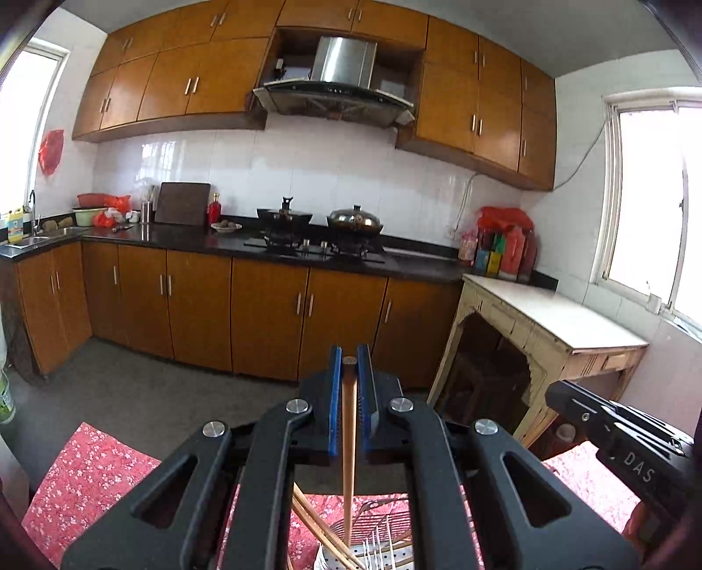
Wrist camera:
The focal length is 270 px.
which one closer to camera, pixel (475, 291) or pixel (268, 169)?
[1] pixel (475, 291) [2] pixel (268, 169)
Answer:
1
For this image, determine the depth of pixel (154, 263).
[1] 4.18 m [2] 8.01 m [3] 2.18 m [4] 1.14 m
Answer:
4
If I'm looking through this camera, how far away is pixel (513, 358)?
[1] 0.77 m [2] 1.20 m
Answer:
2
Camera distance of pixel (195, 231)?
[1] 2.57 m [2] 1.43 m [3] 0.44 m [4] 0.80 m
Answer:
2
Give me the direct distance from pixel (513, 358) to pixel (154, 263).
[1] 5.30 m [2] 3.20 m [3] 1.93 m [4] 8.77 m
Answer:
3
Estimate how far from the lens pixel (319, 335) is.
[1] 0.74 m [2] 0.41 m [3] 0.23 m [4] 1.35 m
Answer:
4
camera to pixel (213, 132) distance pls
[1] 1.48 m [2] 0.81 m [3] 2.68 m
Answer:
1
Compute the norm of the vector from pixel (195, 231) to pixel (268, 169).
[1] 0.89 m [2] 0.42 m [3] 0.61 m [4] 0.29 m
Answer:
3
